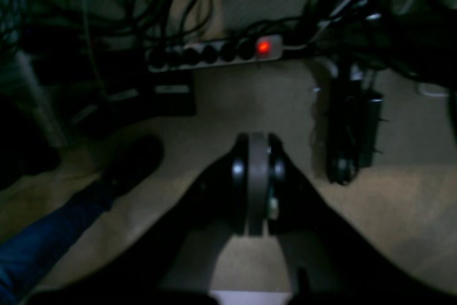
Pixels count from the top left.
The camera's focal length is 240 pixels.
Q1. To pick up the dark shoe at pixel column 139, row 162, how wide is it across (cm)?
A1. 8.6 cm.

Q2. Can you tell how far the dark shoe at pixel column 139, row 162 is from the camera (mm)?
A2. 627 mm.

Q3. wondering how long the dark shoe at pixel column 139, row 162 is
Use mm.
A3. 165 mm.

